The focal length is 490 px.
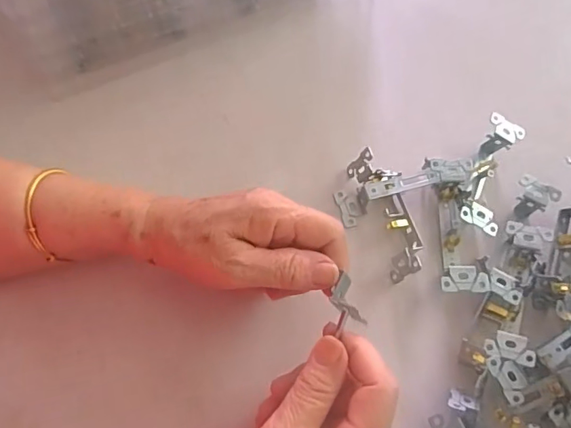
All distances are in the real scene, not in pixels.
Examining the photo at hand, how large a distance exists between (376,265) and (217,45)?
255 mm

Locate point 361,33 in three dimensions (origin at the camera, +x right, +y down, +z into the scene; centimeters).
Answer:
(7.5, -17.7, 48.1)

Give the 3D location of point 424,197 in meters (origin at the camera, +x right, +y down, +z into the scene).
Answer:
(0.114, -0.014, 0.402)

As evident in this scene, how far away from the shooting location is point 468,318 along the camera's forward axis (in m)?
0.36

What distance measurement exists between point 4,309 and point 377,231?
0.28 meters

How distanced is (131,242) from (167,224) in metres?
0.03

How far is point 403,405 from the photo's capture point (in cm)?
34.7

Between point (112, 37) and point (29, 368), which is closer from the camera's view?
point (29, 368)

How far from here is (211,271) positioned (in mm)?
298

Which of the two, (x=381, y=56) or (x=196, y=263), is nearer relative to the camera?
(x=196, y=263)

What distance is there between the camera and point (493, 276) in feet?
1.18

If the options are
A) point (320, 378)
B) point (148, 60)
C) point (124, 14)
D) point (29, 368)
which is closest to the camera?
point (320, 378)

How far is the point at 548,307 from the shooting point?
1.225ft

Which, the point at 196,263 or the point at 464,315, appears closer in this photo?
the point at 196,263

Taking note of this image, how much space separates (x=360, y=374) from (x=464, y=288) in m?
0.12

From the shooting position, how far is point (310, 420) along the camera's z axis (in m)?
0.27

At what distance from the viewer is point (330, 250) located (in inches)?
12.18

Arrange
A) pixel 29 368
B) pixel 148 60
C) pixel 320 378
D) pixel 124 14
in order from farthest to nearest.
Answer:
pixel 148 60 → pixel 124 14 → pixel 29 368 → pixel 320 378

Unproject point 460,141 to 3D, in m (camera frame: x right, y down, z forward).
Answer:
(0.151, -0.063, 0.424)

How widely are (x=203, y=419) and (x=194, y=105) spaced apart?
0.26m

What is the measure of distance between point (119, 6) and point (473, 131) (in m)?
0.31

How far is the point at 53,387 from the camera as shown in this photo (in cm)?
34.3

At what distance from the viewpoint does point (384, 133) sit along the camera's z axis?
1.413 feet
